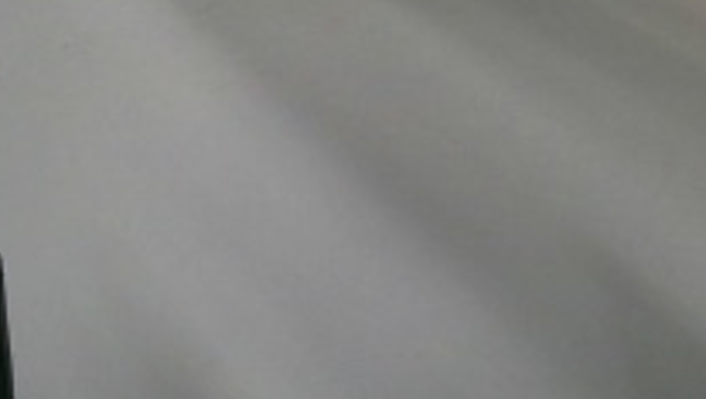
### Checking: how far is the spot at pixel [291, 264] from my camera right now?
Maybe 0.16 m.

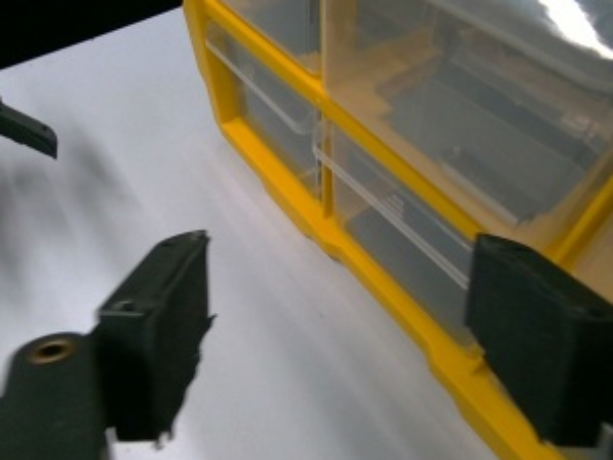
### Checking: how far is the spot at pixel [426, 108] from my camera right now?
Maybe 0.15 m.

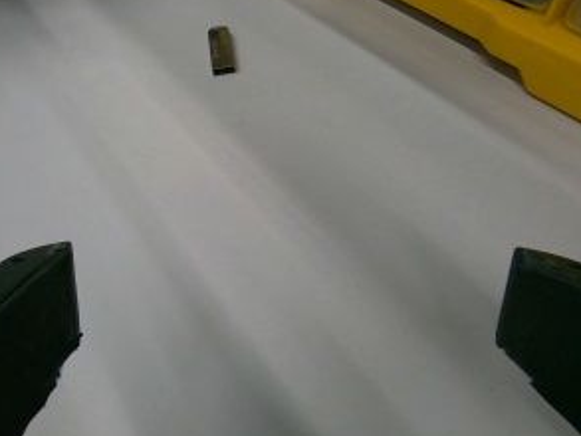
### Checking: how far is the spot at pixel [294, 349] from my camera right now?
Maybe 0.15 m.

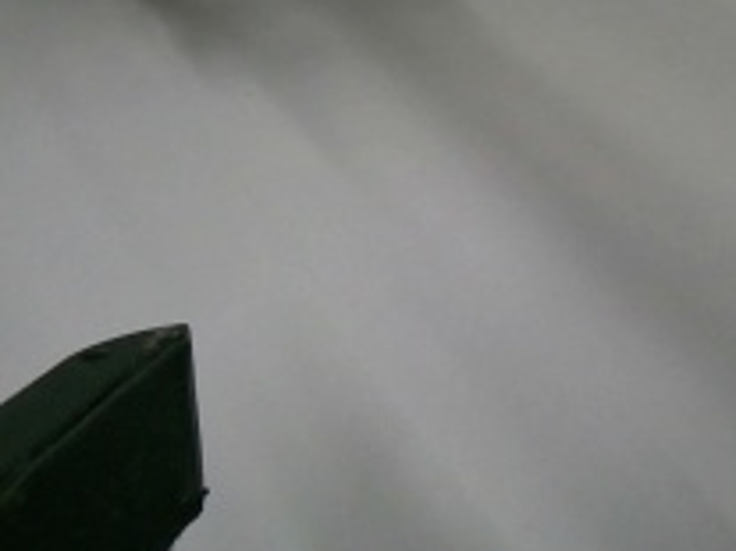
### Checking: how far is the spot at pixel [698, 115] from my camera right now?
Maybe 0.17 m.

